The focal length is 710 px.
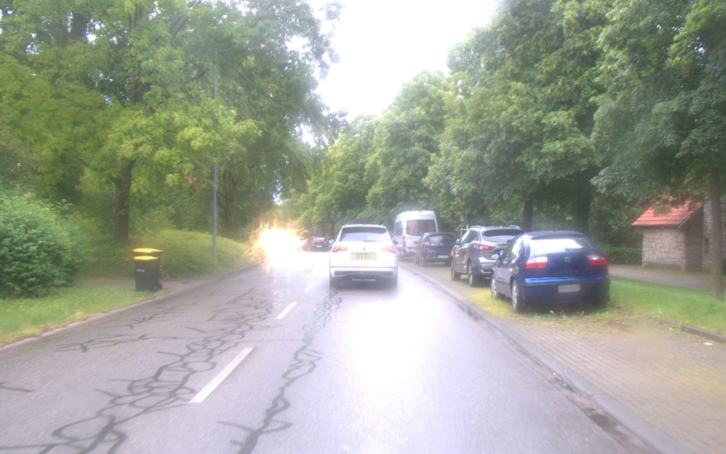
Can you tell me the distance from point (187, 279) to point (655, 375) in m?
18.6

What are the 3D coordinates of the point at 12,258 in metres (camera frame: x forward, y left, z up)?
(14.22, 6.87, -0.59)

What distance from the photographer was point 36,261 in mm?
14488

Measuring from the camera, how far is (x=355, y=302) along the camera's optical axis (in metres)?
14.9

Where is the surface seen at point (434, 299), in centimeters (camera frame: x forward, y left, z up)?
(1565, -157, -152)

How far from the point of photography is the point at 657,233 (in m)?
41.4

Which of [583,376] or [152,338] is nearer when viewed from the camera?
[583,376]

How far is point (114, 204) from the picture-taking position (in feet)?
94.3

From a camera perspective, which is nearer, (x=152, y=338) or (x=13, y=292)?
(x=152, y=338)

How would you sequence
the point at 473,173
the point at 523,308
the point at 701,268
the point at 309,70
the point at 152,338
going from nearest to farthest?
the point at 152,338 → the point at 523,308 → the point at 309,70 → the point at 473,173 → the point at 701,268

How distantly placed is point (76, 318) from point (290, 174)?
29.1 metres

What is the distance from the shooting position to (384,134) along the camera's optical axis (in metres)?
69.7

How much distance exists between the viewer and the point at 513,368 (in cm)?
783

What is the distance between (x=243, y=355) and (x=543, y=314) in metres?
5.91

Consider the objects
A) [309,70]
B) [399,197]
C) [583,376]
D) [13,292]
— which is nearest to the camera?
[583,376]

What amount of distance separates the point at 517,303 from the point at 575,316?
1.40 m

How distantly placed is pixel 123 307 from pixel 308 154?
27756mm

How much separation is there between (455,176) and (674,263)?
58.4ft

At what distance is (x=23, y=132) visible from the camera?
20086 millimetres

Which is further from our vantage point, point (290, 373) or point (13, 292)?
point (13, 292)

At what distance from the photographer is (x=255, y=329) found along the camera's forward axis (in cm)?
1082

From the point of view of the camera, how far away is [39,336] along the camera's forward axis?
36.2 feet

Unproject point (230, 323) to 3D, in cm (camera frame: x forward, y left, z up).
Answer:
(1167, 216, -149)
